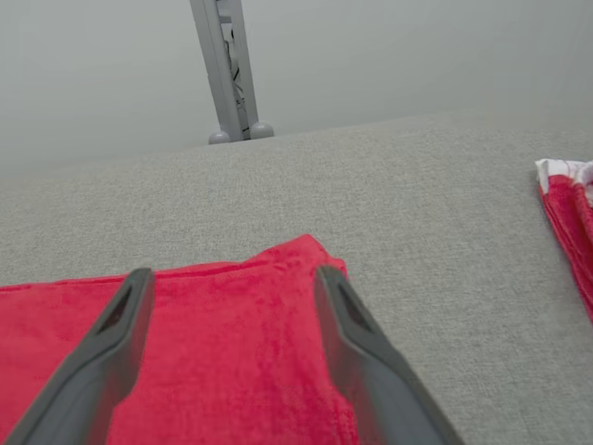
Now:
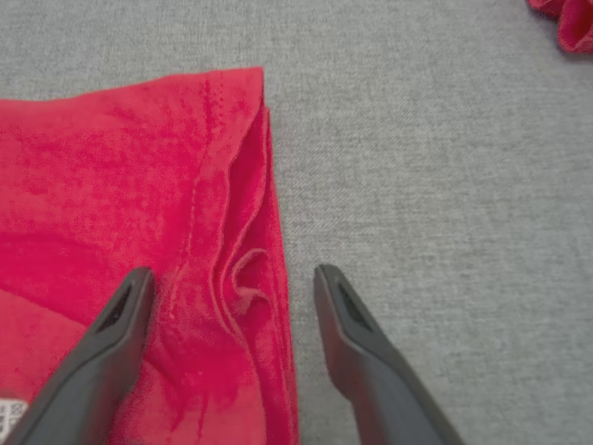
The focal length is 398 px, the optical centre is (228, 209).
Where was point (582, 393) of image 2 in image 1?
out of view
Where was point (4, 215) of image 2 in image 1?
out of view
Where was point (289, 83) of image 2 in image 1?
hidden
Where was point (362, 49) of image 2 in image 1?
[456, 392]
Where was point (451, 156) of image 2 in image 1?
out of view
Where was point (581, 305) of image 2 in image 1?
out of view
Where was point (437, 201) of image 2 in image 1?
out of view
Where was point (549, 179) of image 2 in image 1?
out of view
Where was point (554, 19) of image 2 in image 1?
out of view
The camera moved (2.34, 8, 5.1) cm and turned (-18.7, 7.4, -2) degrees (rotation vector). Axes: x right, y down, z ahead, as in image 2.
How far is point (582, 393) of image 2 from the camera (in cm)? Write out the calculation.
Match in image 1: out of view, so can't triangulate
Depth: about 9.4 cm
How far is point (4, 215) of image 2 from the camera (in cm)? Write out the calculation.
Match in image 1: out of view, so can't triangulate
Depth: about 11.1 cm
